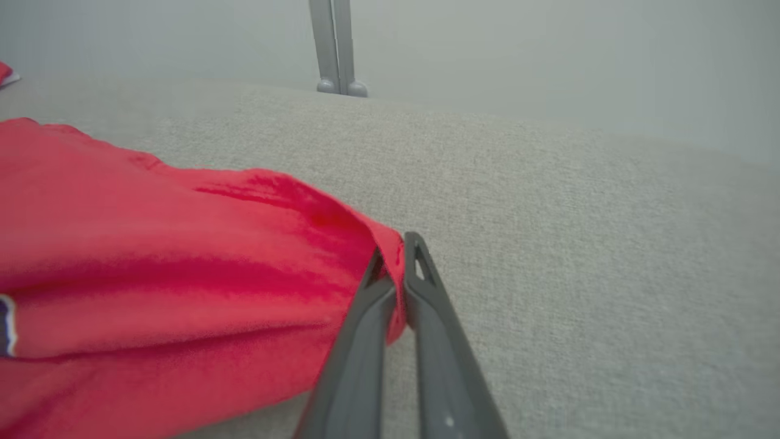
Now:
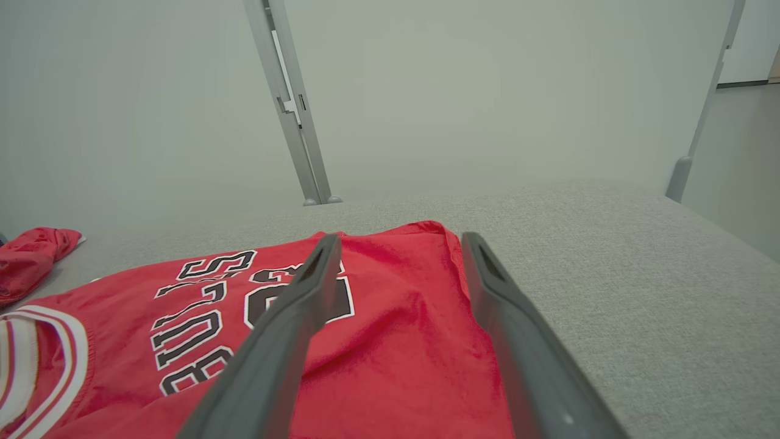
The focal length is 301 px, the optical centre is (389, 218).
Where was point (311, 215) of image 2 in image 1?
[310, 109]
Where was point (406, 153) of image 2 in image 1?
[469, 43]
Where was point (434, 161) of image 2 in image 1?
[503, 66]
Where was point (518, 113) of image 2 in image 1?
[649, 22]
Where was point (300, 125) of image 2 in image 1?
out of view
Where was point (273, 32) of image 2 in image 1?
out of view
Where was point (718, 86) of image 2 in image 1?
out of view
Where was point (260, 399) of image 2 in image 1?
on the gripper
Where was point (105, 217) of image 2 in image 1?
[82, 51]
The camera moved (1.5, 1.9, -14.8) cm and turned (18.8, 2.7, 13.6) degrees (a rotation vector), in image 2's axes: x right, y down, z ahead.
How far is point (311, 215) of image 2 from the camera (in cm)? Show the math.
Same point in image 1: (310, 109)
Lens distortion: small
Corrected for the turn = (310, 109) rotated by (-18.8, -2.7, -13.6) degrees = (288, 233)
Parallax in x = 288 − 311 = -23 px
Pixels from centre = 288 − 389 = -101 px
Depth = (focal length × move right − pixels from centre × move ahead) ÷ parallax = (301 × 1.5 − (-101) × (-14.8)) ÷ (-23) = (451.5 − 1494.8) ÷ (-23) = -1043.3 ÷ (-23) = 45.4 cm
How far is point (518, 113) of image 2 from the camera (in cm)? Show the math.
Same point in image 1: (649, 22)
Lens distortion: too large to triangulate
Depth ≈ 70.3 cm
